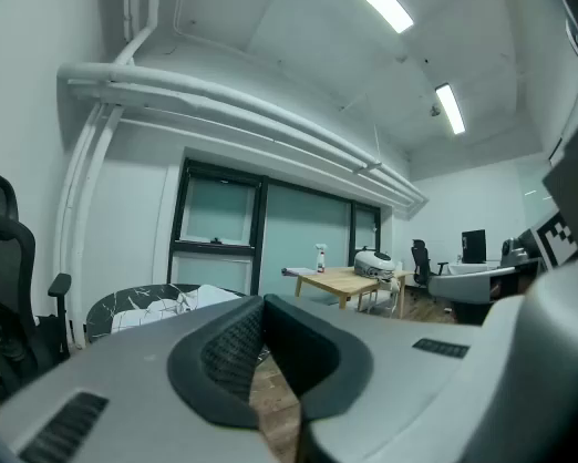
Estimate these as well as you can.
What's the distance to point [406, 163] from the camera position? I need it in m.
about 3.61 m
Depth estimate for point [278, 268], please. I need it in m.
about 2.05 m
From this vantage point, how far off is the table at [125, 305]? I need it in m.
about 0.49 m
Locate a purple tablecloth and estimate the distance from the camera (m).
not in the image
